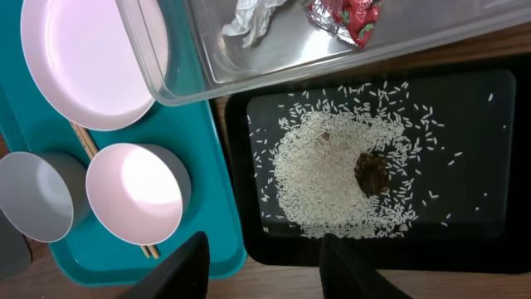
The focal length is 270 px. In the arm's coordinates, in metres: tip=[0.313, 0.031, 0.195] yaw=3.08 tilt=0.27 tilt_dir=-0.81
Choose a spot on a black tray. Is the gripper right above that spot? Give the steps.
Black tray: pixel (494, 254)
Spot straight below the gripper: (301, 136)
Offset right in the picture ~ 0.191 m
Offset up in the picture ~ -0.102 m
Picture right, in the arm's axes = (cos(yaw), sin(yaw)) = (cos(3.08), sin(3.08)) = (-0.998, 0.062)
Picture up, in the arm's axes = (-sin(yaw), cos(yaw)) = (-0.062, -0.998)
Move = offset right * picture right + offset up * picture up = 0.191 * (-0.998, 0.062) + (-0.102) * (-0.062, -0.998) = (-0.184, 0.114) m
Target = tip + move = (0.313, 0.031) + (-0.184, 0.114) = (0.129, 0.145) m
Distance to move = sqrt((-0.184)**2 + 0.114**2) = 0.216 m
Lined up (within 0.02 m)? 0.216 >= 0.02, so no
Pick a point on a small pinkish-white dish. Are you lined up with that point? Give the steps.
Small pinkish-white dish: pixel (138, 186)
Spot straight below the gripper: (301, 136)
Offset right in the picture ~ -0.200 m
Offset up in the picture ~ -0.073 m
Picture right, in the arm's axes = (cos(yaw), sin(yaw)) = (cos(3.08), sin(3.08)) = (-0.998, 0.062)
Picture up, in the arm's axes = (-sin(yaw), cos(yaw)) = (-0.062, -0.998)
Move = offset right * picture right + offset up * picture up = -0.200 * (-0.998, 0.062) + (-0.073) * (-0.062, -0.998) = (0.204, 0.060) m
Target = tip + move = (0.313, 0.031) + (0.204, 0.060) = (0.517, 0.091) m
Distance to move = sqrt(0.204**2 + 0.060**2) = 0.213 m
Lined up (within 0.02 m)? 0.213 >= 0.02, so no
